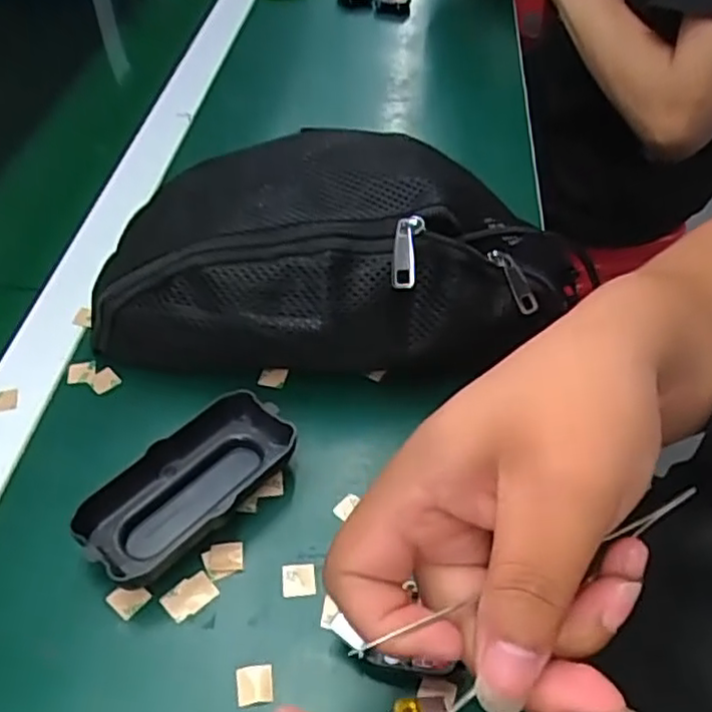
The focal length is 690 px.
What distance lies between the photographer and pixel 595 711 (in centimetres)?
19.1

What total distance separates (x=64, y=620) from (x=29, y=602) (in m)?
0.022

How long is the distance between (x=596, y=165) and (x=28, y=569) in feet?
2.651

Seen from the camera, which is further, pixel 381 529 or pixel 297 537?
pixel 297 537

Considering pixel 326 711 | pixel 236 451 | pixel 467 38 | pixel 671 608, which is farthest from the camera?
pixel 467 38

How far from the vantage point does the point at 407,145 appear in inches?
16.37

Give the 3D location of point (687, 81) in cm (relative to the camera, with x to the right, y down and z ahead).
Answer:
(29.9, -24.7, 61.8)

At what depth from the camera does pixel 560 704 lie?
0.636 ft

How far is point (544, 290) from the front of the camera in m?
0.391

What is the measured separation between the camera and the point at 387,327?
36.9 centimetres

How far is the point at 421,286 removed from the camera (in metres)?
0.365

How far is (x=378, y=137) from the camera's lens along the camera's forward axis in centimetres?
42.9

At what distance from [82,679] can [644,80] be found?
0.683 m

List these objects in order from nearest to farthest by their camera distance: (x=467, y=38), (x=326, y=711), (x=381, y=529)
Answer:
(x=381, y=529)
(x=326, y=711)
(x=467, y=38)

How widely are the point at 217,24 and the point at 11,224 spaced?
71.4cm

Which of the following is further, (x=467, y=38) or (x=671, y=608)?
(x=467, y=38)

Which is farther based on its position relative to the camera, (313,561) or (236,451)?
(236,451)

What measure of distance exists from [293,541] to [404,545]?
14.8 cm

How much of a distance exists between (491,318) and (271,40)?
1.759 ft

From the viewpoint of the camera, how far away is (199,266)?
364mm

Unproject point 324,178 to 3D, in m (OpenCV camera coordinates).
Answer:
(-0.018, -0.100, 0.386)

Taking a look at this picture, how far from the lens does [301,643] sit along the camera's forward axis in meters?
0.308

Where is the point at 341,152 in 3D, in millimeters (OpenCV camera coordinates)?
(-9, -120, 406)
